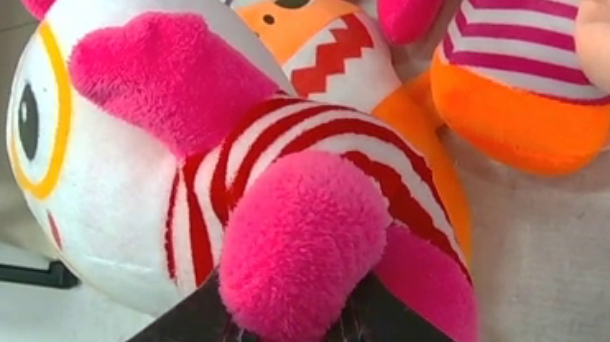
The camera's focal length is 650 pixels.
lateral correction for the biggest striped doll at (171,160): 1 inch to the left
